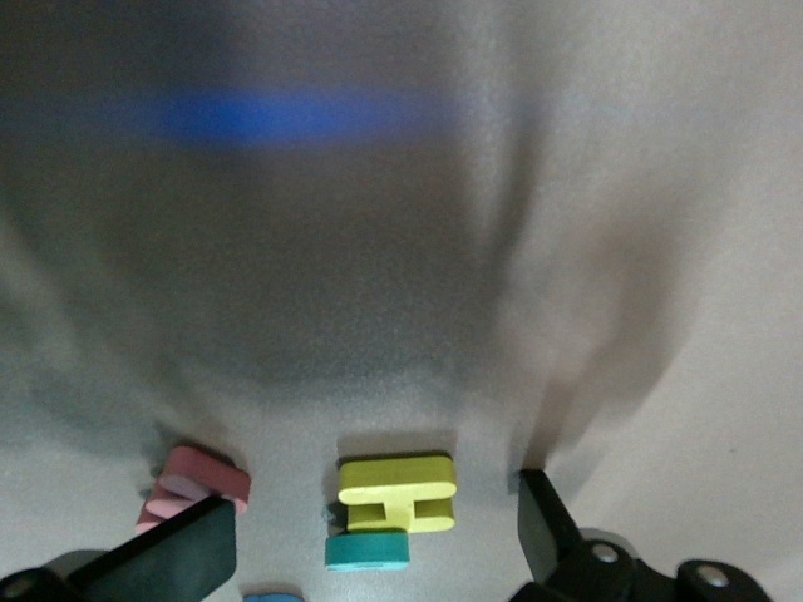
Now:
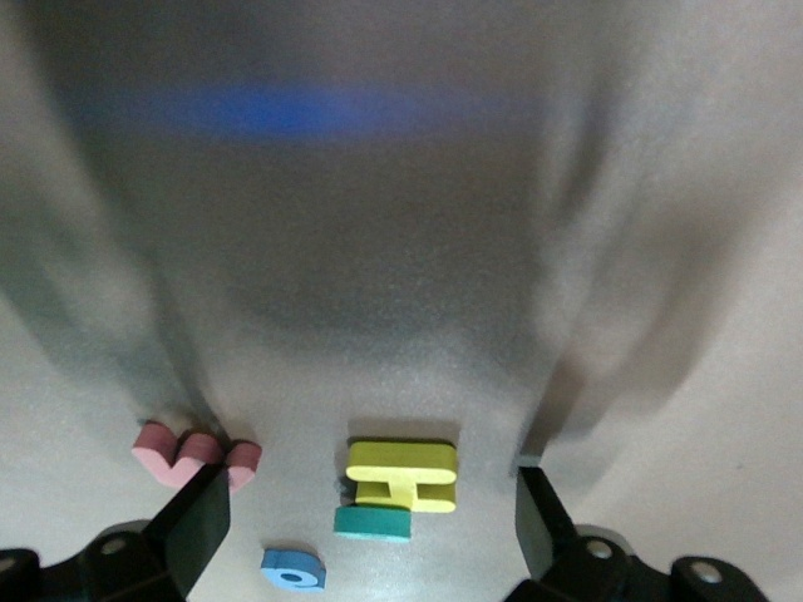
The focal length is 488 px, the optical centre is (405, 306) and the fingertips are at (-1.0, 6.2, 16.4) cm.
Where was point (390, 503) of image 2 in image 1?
[386, 526]
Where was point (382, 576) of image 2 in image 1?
out of view
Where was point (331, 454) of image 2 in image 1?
[319, 479]
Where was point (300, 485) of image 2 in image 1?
[284, 518]
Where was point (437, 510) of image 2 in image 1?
[435, 528]
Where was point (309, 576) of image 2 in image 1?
out of view
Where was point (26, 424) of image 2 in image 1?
out of view
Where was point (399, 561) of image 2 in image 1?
[391, 592]
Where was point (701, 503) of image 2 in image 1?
[693, 494]
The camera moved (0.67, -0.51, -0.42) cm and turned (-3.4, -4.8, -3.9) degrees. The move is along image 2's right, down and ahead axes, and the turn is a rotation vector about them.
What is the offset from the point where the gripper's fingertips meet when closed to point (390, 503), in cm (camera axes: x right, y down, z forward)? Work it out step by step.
Match in image 1: (386, 526)
Lens distortion: small
Without the rotation = (386, 526) rotated by (3.4, 4.8, 3.9) degrees = (413, 491)
Parallax in x = 413 − 390 = 23 px
Pixels from centre = 413 − 405 = 8 px
Depth = (focal length × move right − pixels from centre × move ahead) / parallax = (488 × 0.67 − 8 × (-0.42)) / 23 = (326.96 − (-3.36)) / 23 = 330.32 / 23 = 14.4 cm
Right of the camera = (x − centre x) × depth / focal length = (390 − 405) × 14.4 / 488 = -0.4 cm
Down from the camera = (y − centre y) × depth / focal length = (503 − 306) × 14.4 / 488 = 5.8 cm
Offset = (right, down, depth) − fingertips = (-0.4, 5.8, 14.4) − (-1.0, 6.2, 16.4) = (0.6, -0.4, -2.0) cm
If I closed now, would that point be between the fingertips? yes
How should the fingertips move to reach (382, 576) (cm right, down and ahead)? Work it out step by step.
Match in image 1: out of view, so can't triangulate
Estimated depth ≈ 22.8 cm
Right of the camera = (x − centre x) × depth / focal length = (382 − 405) × 22.8 / 488 = -1.1 cm
Down from the camera = (y − centre y) × depth / focal length = (576 − 306) × 22.8 / 488 = 12.6 cm
Offset = (right, down, depth) − fingertips = (-1.1, 12.6, 22.8) − (-1.0, 6.2, 16.4) = (-0.1, 6.4, 6.4) cm
If I closed now, would that point be between the fingertips? no
